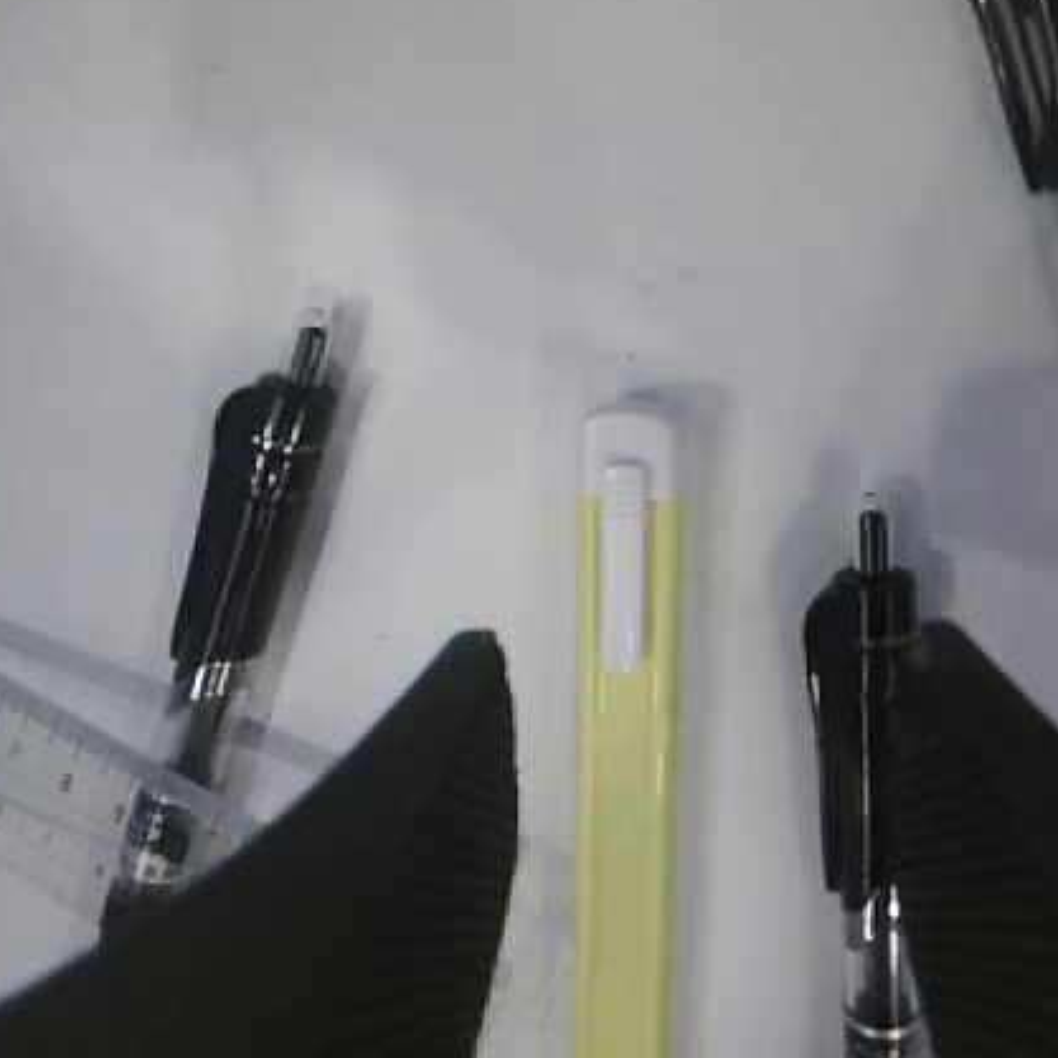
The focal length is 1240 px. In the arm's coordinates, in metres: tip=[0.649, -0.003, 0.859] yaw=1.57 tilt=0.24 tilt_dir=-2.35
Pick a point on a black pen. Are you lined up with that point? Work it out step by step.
Black pen: pixel (863, 808)
Where the gripper would land: (755, 466)
Offset right in the picture ~ 0.017 m
Offset up in the picture ~ -0.046 m
Picture right, in the arm's axes = (cos(yaw), sin(yaw)) = (cos(1.57), sin(1.57)) = (0.001, 1.000)
Picture up, in the arm's axes = (-sin(yaw), cos(yaw)) = (-1.000, 0.001)
Move = offset right * picture right + offset up * picture up = 0.017 * (0.001, 1.000) + (-0.046) * (-1.000, 0.001) = (0.046, 0.017) m
Goal = tip + move = (0.649, -0.003) + (0.046, 0.017) = (0.695, 0.014) m
Length of the move = sqrt(0.046**2 + 0.017**2) = 0.049 m
Lined up (within 0.02 m)? 0.049 >= 0.02, so no
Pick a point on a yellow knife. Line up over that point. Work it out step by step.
Yellow knife: pixel (633, 780)
Where the gripper would land: (755, 466)
Offset right in the picture ~ -0.016 m
Offset up in the picture ~ -0.044 m
Picture right, in the arm's axes = (cos(yaw), sin(yaw)) = (cos(1.57), sin(1.57)) = (0.001, 1.000)
Picture up, in the arm's axes = (-sin(yaw), cos(yaw)) = (-1.000, 0.001)
Move = offset right * picture right + offset up * picture up = -0.016 * (0.001, 1.000) + (-0.044) * (-1.000, 0.001) = (0.044, -0.016) m
Goal = tip + move = (0.649, -0.003) + (0.044, -0.016) = (0.693, -0.019) m
Length of the move = sqrt(0.044**2 + (-0.016)**2) = 0.047 m
Lined up already (within 0.02 m)? 0.047 >= 0.02, so no
